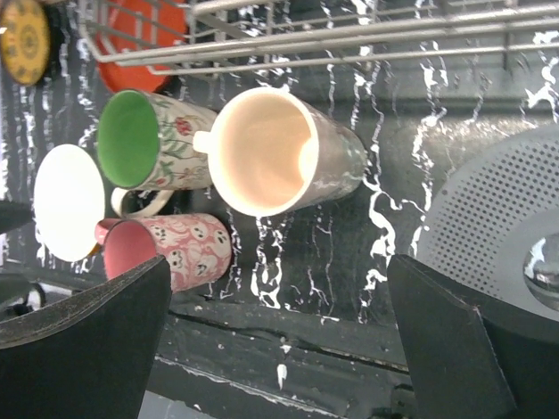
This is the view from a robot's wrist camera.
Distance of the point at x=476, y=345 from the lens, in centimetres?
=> About 8.1 centimetres
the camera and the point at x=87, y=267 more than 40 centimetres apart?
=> Yes
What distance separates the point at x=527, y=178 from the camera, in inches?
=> About 10.2 inches
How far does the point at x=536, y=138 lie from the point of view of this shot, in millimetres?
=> About 254 millimetres
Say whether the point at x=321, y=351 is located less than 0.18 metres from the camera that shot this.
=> No
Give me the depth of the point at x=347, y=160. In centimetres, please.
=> About 32.1 centimetres
